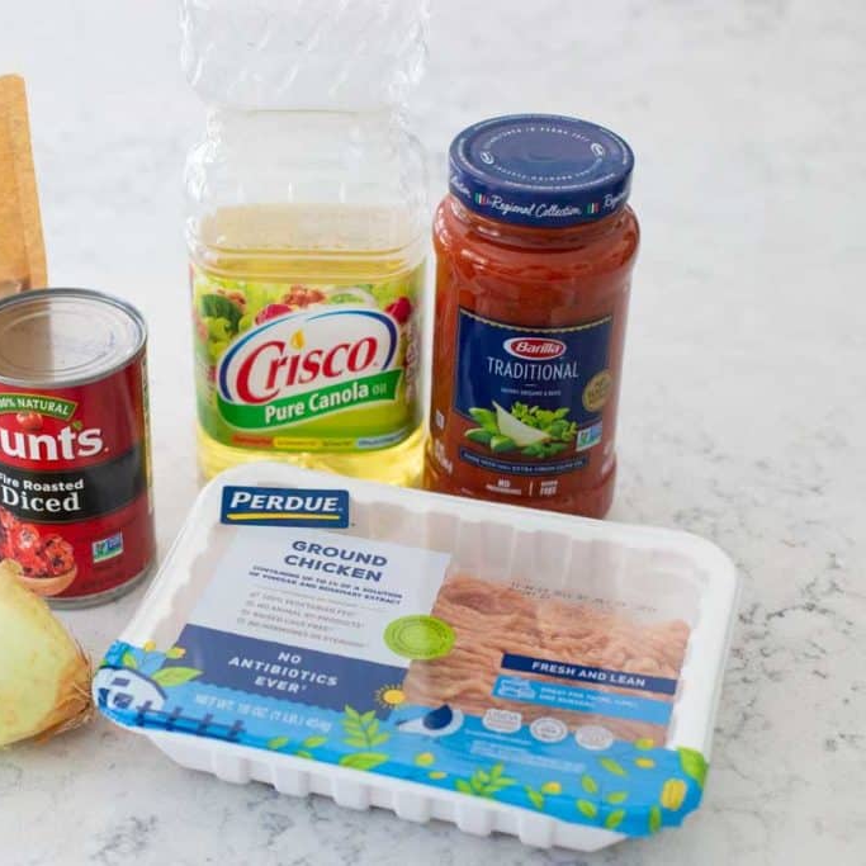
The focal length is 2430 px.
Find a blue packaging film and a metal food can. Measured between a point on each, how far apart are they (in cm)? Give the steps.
Blue packaging film: pixel (369, 685), depth ≈ 90.2 cm
Metal food can: pixel (64, 441), depth ≈ 95.0 cm
Gap across the image ≈ 14.7 cm
Depth gap = 95.0 − 90.2 = 4.8 cm
Straight-line distance = √(gap across the image² + depth gap²) = √(14.7² + 4.8²) = 15.5 cm
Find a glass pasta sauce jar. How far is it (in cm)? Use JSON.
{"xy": [530, 313], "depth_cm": 95.6}
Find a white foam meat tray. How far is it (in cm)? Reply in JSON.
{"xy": [484, 555], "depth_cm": 98.5}
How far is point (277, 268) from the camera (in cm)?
104.4
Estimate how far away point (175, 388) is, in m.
1.145
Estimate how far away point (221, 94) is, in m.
1.113
